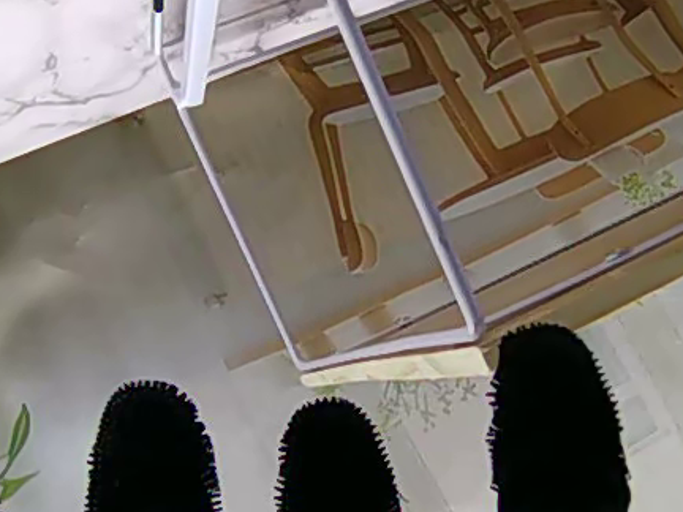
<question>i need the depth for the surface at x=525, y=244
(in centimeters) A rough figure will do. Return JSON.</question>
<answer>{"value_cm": 80}</answer>
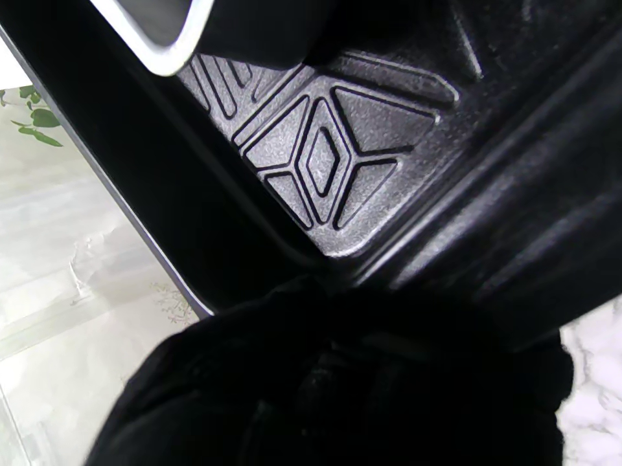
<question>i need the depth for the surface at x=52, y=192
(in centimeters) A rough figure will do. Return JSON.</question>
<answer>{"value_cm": 68}</answer>
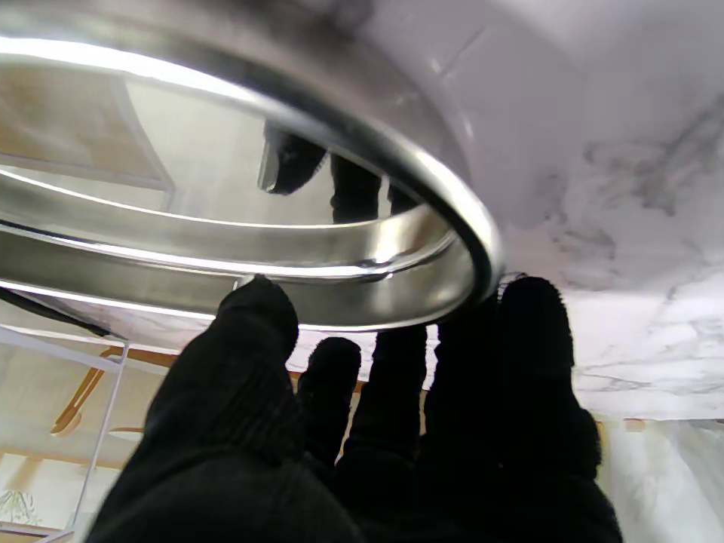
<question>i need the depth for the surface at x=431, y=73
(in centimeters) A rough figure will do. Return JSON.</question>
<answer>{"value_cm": 6}</answer>
